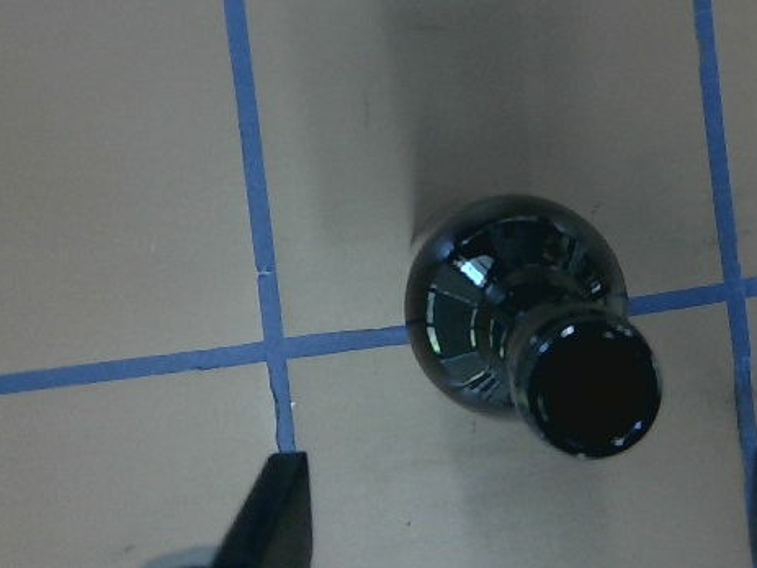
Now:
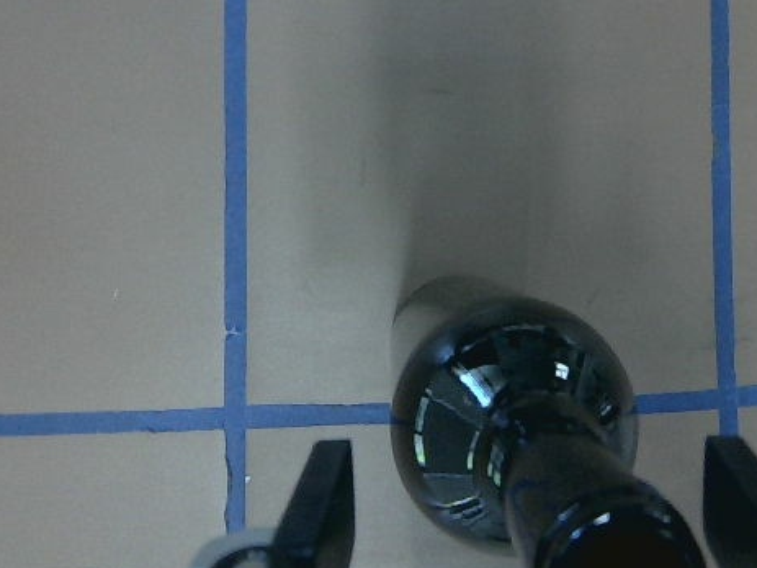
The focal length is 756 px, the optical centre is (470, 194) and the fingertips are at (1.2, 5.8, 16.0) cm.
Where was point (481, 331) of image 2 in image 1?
[478, 225]
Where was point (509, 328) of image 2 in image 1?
[503, 220]
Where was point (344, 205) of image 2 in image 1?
[352, 145]
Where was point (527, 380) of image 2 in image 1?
[519, 257]
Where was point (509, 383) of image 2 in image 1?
[500, 259]
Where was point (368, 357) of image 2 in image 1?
[391, 284]
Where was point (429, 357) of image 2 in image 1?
[431, 255]
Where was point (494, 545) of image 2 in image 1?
[509, 411]
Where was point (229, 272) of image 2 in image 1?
[254, 218]
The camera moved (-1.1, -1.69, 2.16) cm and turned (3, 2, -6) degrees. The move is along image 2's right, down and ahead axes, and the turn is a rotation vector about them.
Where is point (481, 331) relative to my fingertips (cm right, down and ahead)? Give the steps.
Same point in image 1: (478, 225)
Lens distortion: small
Without the rotation = (478, 225) rotated by (-3, -2, 6) degrees = (446, 264)
Shift in y = 264 - 331 = -67 px
Pixels from centre = 264 - 194 = 70 px
Depth = (focal length * move down - pixels from centre * move ahead) / shift = (756 * (-1.69) - 70 * 2.16) / (-67) = (-1277.64 - 151.2) / (-67) = -1428.84 / (-67) = 21.3 cm
Right of the camera = (x - centre x) * depth / focal length = (481 - 470) * 21.3 / 756 = 0.3 cm
Down from the camera = (y - centre y) * depth / focal length = (331 - 194) * 21.3 / 756 = 3.9 cm
Offset = (right, down, depth) - fingertips = (0.3, 3.9, 21.3) - (1.2, 5.8, 16.0) = (-0.9, -1.9, 5.3) cm
Is that point where the fingertips would close? no
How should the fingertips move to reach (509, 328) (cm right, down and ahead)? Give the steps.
Same point in image 1: (503, 220)
Lens distortion: small
Without the rotation = (503, 220) rotated by (-3, -2, 6) degrees = (472, 262)
Shift in y = 262 - 328 = -66 px
Pixels from centre = 262 - 194 = 68 px
Depth = (focal length * move down - pixels from centre * move ahead) / shift = (756 * (-1.69) - 68 * 2.16) / (-66) = (-1277.64 - 146.88) / (-66) = -1424.52 / (-66) = 21.6 cm
Right of the camera = (x - centre x) * depth / focal length = (509 - 470) * 21.6 / 756 = 1.1 cm
Down from the camera = (y - centre y) * depth / focal length = (328 - 194) * 21.6 / 756 = 3.8 cm
Offset = (right, down, depth) - fingertips = (1.1, 3.8, 21.6) - (1.2, 5.8, 16.0) = (-0.1, -2.0, 5.6) cm
Is that point where the fingertips would close? no
